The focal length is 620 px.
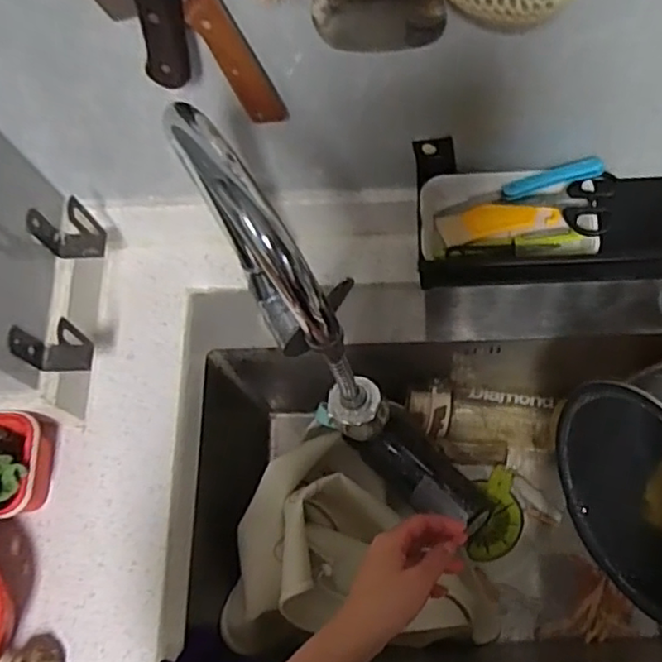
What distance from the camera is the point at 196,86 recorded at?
588 mm

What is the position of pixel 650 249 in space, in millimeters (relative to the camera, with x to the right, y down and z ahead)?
(330, -82, 611)

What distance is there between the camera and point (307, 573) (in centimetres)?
63.8

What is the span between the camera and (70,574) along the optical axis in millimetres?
652

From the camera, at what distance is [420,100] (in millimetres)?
594

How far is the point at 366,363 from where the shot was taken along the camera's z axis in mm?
772

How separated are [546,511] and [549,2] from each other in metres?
0.60

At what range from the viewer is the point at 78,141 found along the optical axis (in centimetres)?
68.7

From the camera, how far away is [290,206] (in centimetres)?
72.6

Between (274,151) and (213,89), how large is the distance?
87mm

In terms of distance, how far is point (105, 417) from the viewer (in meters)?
0.71

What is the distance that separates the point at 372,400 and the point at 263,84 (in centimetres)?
27.6

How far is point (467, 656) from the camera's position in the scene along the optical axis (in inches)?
27.46

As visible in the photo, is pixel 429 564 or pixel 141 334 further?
pixel 141 334

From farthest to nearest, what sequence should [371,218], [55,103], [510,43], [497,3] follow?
[371,218]
[55,103]
[510,43]
[497,3]

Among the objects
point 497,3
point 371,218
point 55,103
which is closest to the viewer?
point 497,3

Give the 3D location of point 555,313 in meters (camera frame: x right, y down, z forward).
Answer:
(0.260, -0.018, 0.687)

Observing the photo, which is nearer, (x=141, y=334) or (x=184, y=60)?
(x=184, y=60)

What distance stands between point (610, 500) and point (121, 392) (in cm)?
53.1

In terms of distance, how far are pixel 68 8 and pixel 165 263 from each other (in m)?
0.27

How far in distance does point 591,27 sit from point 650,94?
0.332ft

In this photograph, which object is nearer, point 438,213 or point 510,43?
point 510,43

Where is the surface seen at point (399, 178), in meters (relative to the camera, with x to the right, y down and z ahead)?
(0.079, -0.154, 0.686)
